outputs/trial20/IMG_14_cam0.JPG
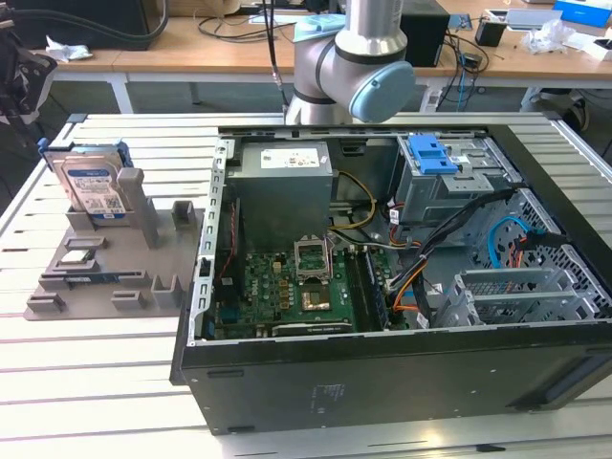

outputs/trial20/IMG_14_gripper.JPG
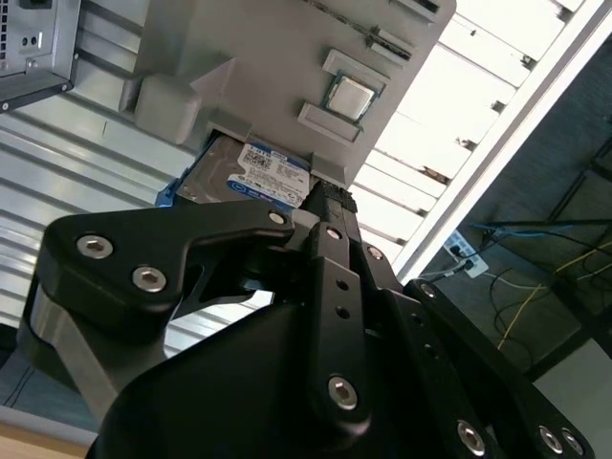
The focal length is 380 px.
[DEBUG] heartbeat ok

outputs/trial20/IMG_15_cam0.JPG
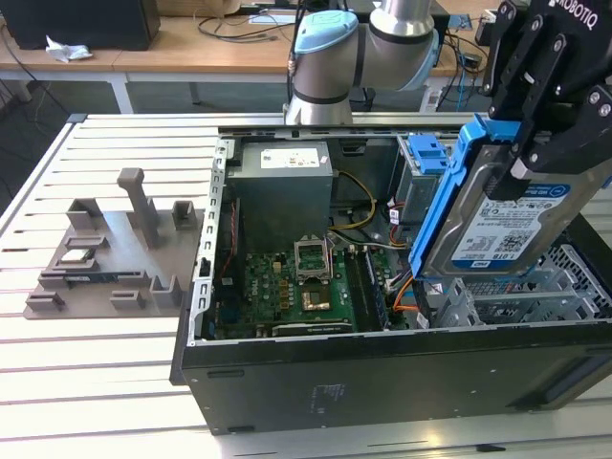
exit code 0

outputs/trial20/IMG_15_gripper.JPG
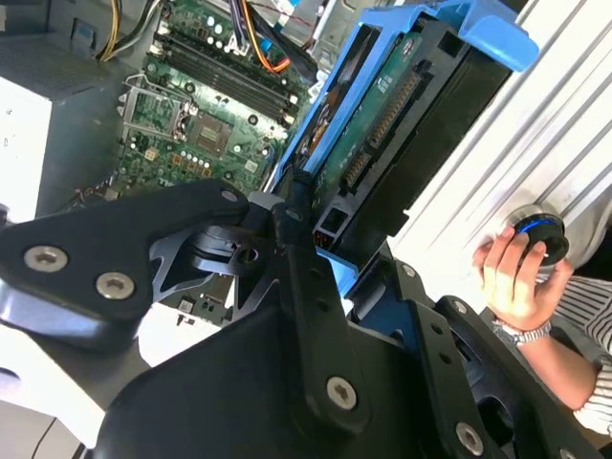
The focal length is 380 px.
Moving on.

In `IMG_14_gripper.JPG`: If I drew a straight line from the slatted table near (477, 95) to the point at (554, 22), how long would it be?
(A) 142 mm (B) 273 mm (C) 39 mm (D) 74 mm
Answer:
(D) 74 mm
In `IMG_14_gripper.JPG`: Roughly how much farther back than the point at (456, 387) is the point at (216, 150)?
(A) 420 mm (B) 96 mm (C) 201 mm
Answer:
(C) 201 mm
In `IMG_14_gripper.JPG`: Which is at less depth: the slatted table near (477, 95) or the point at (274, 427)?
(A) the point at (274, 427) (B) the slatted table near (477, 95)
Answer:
(A) the point at (274, 427)
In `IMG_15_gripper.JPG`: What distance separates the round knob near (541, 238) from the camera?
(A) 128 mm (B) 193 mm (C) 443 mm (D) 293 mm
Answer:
(C) 443 mm
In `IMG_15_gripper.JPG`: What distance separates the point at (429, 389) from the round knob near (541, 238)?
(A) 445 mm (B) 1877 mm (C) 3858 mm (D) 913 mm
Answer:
(A) 445 mm
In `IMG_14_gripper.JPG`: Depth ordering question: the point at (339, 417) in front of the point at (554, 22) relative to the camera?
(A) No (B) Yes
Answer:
(B) Yes
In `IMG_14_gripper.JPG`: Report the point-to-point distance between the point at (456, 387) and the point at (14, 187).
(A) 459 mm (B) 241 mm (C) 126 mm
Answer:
(A) 459 mm
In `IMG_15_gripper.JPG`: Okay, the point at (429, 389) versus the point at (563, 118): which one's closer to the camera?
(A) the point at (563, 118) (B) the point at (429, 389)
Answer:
(B) the point at (429, 389)
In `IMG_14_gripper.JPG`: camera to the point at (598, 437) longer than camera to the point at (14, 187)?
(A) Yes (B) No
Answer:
(A) Yes
